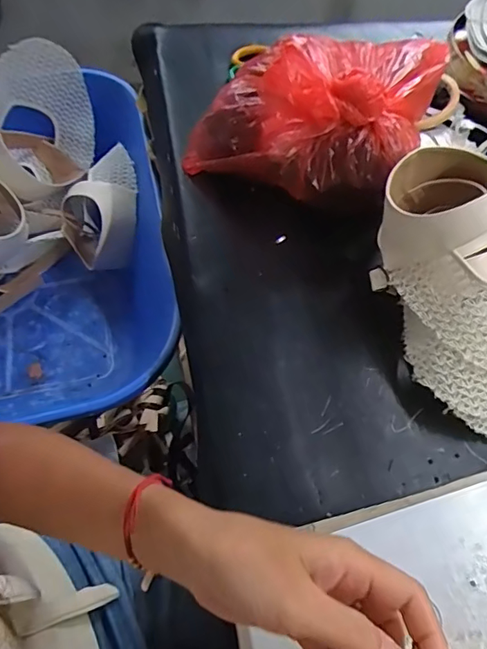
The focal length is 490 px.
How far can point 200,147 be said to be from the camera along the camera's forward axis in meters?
0.544

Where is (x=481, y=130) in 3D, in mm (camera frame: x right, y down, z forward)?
(294, -239, 594)

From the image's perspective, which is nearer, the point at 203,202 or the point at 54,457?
the point at 54,457

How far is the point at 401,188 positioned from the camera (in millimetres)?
473

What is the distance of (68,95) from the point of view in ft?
2.646

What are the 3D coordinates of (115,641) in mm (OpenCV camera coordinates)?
(-110, 274, 425)

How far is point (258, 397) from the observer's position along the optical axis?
0.444 meters

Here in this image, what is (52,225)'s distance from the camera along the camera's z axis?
767 mm

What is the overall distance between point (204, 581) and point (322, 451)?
0.669 ft

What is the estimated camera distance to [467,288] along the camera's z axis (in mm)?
406

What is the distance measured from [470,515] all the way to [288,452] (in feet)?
0.479

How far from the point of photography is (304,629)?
219 mm

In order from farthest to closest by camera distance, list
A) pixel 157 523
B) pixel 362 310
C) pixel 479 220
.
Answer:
pixel 362 310, pixel 479 220, pixel 157 523

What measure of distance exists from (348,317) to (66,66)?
2.097 feet

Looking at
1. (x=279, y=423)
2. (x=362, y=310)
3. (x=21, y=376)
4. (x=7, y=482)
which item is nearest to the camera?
(x=7, y=482)

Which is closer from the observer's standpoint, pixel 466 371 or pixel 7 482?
pixel 7 482

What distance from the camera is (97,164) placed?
0.771 meters

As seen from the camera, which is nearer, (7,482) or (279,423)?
(7,482)

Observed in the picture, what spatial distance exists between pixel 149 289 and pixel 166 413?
1.649ft

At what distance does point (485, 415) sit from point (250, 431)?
8.00 inches

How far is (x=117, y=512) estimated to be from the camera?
0.929ft

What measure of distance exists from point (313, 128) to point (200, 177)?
0.531 feet

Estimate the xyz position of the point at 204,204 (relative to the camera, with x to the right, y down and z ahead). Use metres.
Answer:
(-0.045, -0.139, 0.563)
